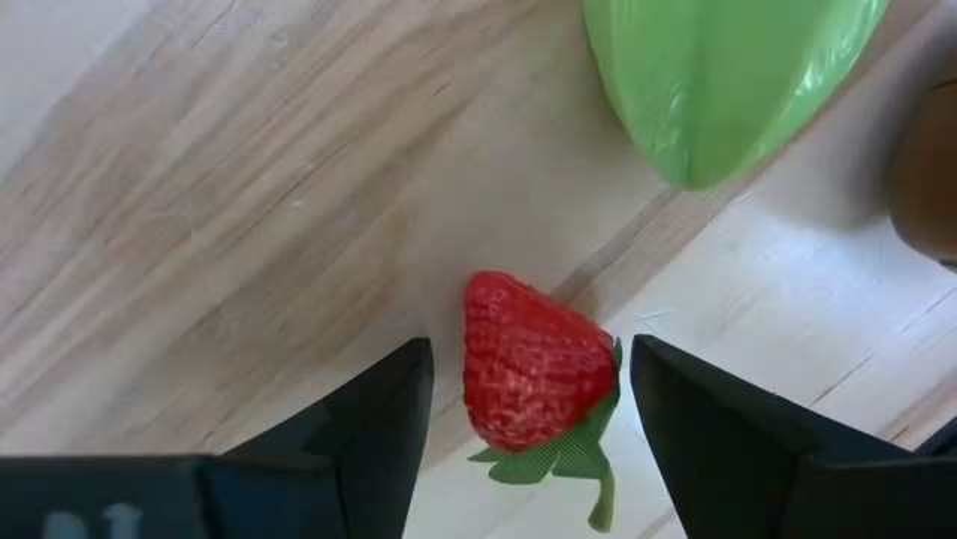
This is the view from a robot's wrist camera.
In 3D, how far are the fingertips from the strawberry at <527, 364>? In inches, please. ~0.7 inches
